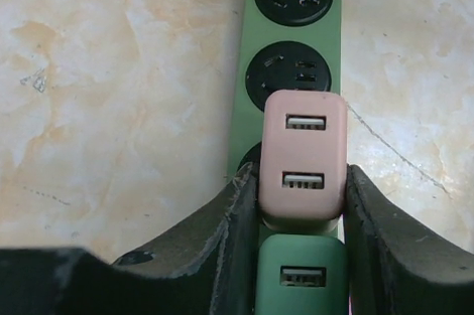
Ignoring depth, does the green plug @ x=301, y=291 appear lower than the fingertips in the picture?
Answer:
yes
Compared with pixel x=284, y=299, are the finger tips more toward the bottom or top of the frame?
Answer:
top
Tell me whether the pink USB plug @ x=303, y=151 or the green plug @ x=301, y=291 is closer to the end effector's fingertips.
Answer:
closer: the pink USB plug
